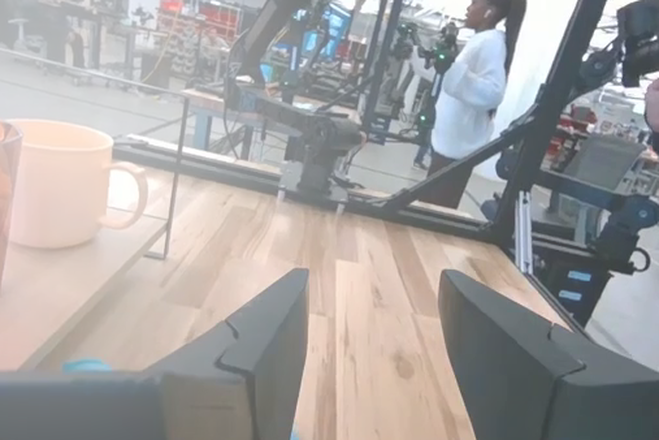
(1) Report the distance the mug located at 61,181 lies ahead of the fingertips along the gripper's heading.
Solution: ~211 millimetres
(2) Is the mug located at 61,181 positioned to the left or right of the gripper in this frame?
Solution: Left
